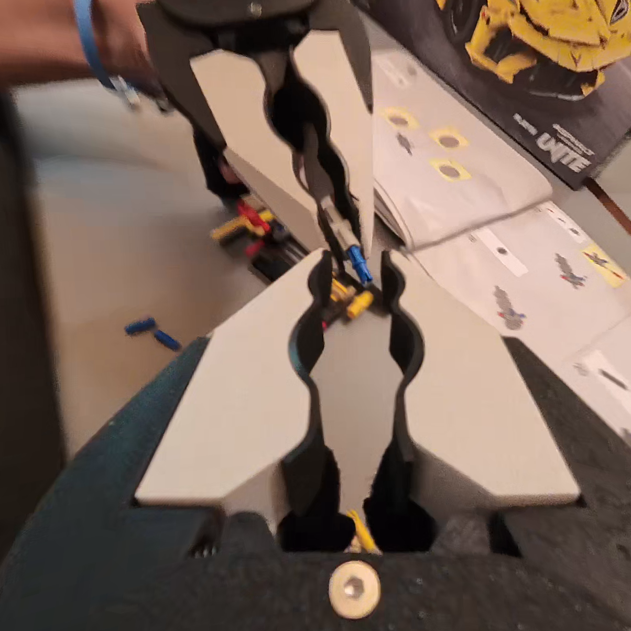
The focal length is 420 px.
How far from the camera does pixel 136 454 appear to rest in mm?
75

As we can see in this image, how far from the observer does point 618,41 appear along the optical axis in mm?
327

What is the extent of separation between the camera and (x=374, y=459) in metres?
0.24

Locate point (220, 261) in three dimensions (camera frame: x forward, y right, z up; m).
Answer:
(0.298, -0.062, 0.038)

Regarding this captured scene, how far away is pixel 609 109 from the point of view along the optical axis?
35.5cm

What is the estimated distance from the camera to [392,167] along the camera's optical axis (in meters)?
0.36

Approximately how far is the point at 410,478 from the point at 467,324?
1.55 inches

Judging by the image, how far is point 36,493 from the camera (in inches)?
7.91

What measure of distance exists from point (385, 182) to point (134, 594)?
328 mm

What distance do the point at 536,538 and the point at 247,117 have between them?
0.17 metres

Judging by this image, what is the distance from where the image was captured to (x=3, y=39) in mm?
269

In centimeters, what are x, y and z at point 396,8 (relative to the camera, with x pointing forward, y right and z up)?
(48.0, 10.1, 36.8)

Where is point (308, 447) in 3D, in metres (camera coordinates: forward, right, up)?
(0.073, 0.000, -0.022)

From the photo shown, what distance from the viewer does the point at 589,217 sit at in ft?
1.30

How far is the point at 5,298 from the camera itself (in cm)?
24.1
